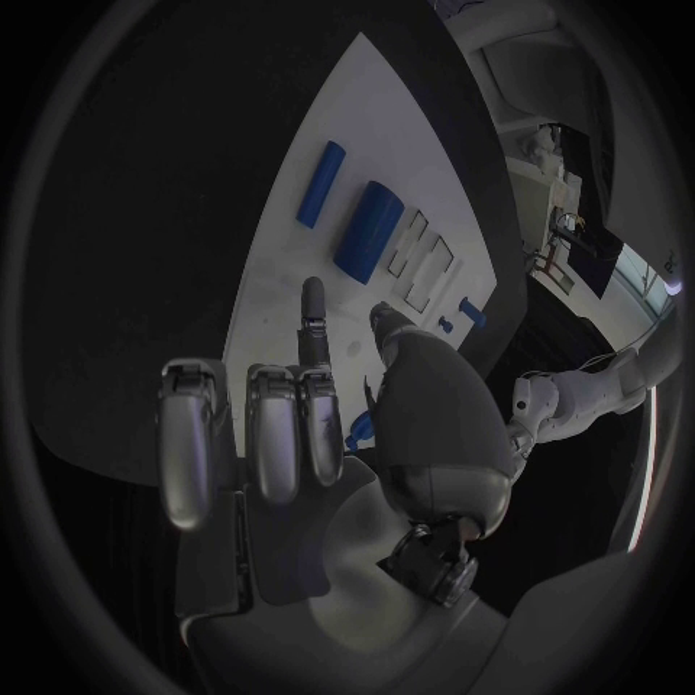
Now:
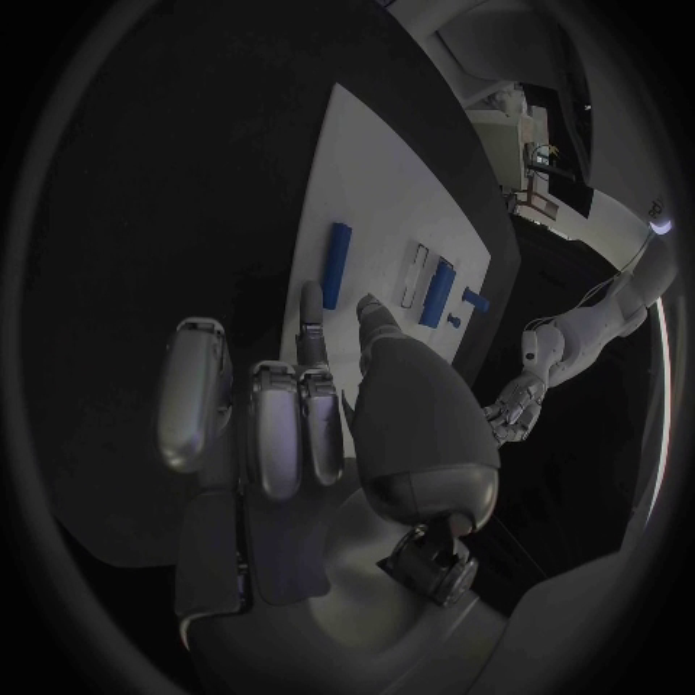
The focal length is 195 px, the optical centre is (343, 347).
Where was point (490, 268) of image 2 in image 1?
[494, 295]
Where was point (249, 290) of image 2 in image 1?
[231, 179]
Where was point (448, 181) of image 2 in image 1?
[462, 171]
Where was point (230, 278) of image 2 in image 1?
[217, 161]
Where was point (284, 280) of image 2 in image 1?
[267, 182]
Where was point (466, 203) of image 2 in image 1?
[479, 206]
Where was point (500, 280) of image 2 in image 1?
[502, 316]
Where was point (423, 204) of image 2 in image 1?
[430, 178]
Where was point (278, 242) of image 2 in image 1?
[270, 144]
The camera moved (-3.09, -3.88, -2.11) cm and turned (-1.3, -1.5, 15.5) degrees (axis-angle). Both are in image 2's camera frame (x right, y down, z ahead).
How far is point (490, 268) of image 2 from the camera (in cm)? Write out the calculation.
Match in image 1: (494, 295)
Lens distortion: too large to triangulate
Depth by eye ≈ 33.9 cm
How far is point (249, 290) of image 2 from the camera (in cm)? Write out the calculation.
Match in image 1: (231, 179)
Lens distortion: too large to triangulate
Depth by eye ≈ 12.2 cm
